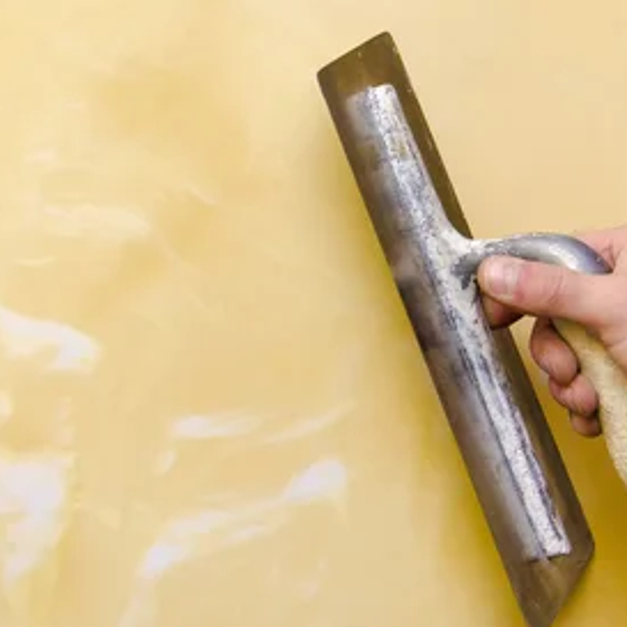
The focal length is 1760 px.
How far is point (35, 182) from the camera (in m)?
0.766
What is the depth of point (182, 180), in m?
0.797
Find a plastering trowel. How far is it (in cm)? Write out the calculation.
Location: (492, 357)
Edges: (341, 58), (589, 559)
Size in pixels = √((589 - 341)² + (559 - 58)²) = 559 px
True size ≈ 25.4 cm
Distance = focal length · true size / size in pixels = 1760 · 25.4 / 559 = 80.0 cm
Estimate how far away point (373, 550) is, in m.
0.814
